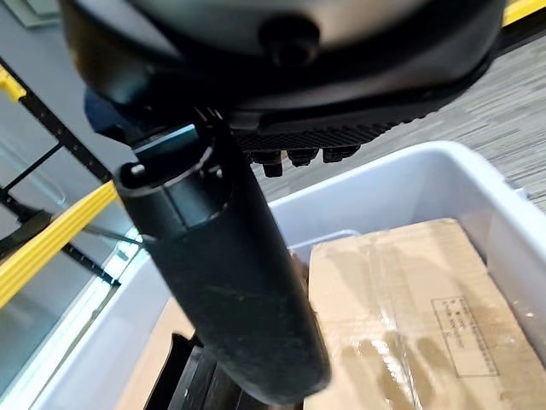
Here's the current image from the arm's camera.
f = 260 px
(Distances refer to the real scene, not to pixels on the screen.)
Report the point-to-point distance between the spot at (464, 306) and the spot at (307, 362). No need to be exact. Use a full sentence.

The distance of the spot at (464, 306) from the spot at (307, 362) is about 24 cm.

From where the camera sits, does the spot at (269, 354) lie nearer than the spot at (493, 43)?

no

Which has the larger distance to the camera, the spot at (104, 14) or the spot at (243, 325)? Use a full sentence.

In terms of distance to the camera, between the spot at (104, 14) and the spot at (243, 325) the larger belongs to the spot at (243, 325).

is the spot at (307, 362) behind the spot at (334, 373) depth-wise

no

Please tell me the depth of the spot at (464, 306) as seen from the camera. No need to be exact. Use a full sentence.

In camera coordinates, the spot at (464, 306) has a depth of 24 cm.

